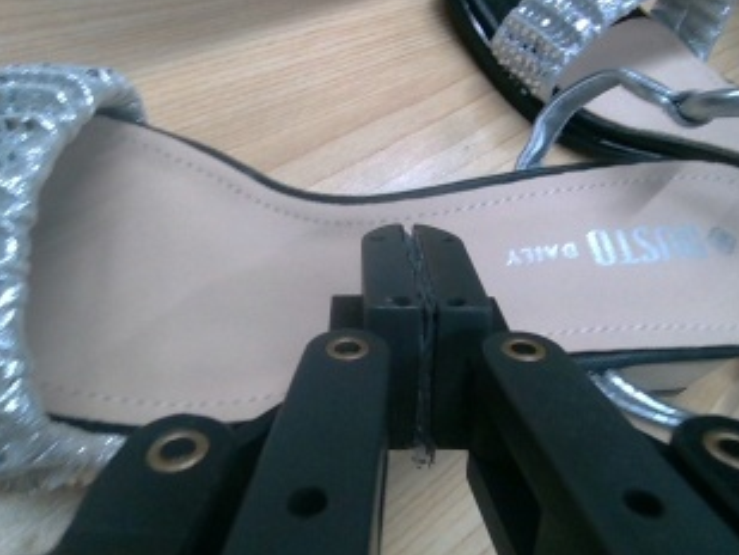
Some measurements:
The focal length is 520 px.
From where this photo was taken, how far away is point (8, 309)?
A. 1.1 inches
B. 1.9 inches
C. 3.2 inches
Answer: C
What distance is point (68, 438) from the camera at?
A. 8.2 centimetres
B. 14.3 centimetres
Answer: A
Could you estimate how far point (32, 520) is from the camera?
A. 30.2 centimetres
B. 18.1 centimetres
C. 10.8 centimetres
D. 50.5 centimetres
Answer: C
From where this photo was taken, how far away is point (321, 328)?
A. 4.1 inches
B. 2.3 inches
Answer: A
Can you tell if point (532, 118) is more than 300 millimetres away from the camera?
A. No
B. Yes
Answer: A
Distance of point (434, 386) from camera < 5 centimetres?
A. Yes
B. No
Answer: B
